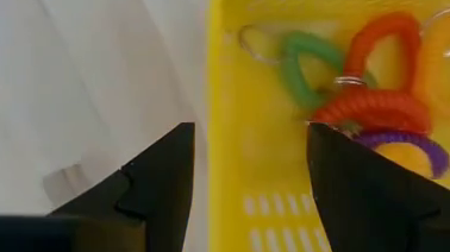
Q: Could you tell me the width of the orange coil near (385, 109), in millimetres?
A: around 18 mm
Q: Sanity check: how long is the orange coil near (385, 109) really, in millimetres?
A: around 45 mm
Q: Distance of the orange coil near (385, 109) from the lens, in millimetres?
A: around 164 mm
